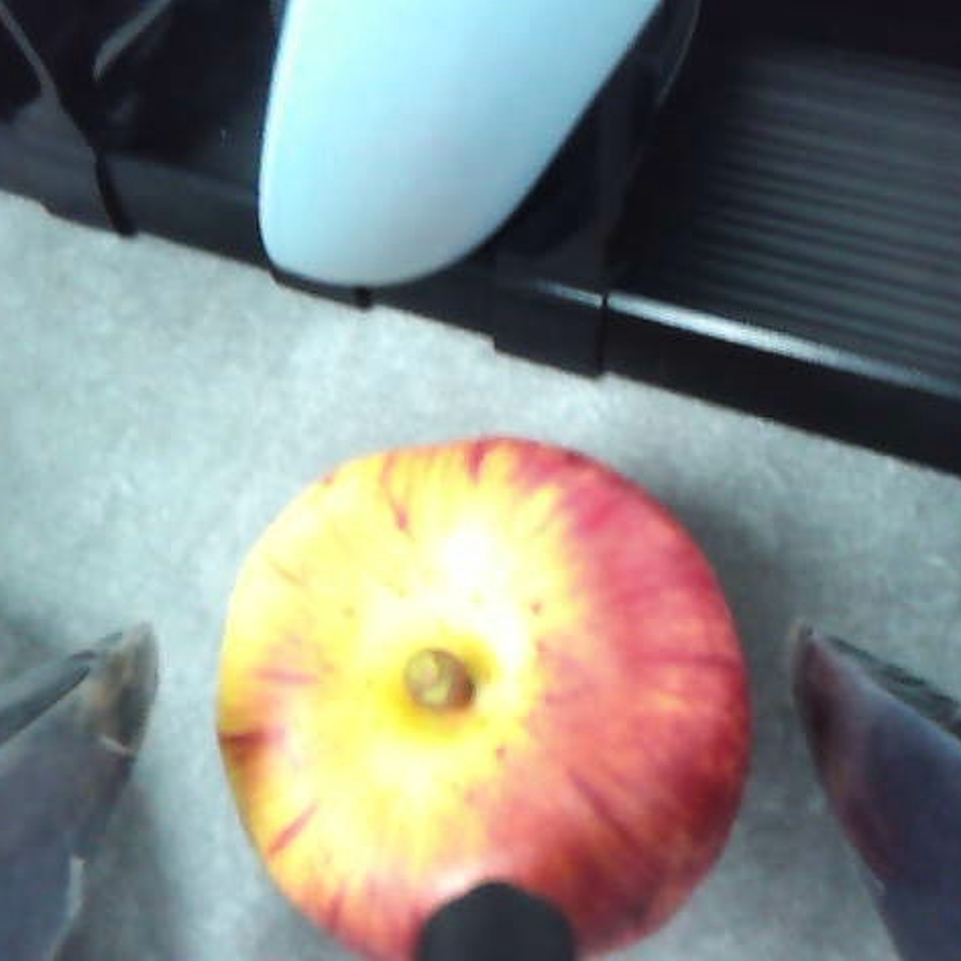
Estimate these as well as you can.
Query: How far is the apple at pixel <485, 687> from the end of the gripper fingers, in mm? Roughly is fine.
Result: 29 millimeters
